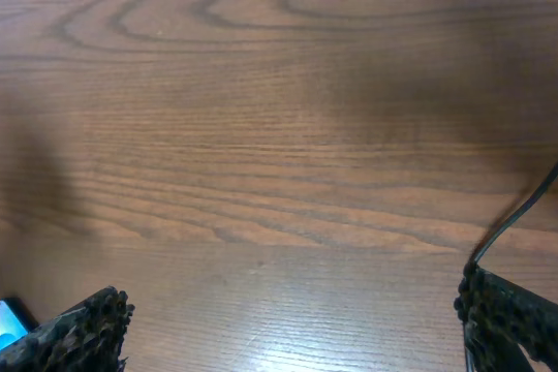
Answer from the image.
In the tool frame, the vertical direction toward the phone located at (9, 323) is down.
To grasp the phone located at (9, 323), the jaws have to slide left.
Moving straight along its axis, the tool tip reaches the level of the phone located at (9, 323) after 7.1 inches.
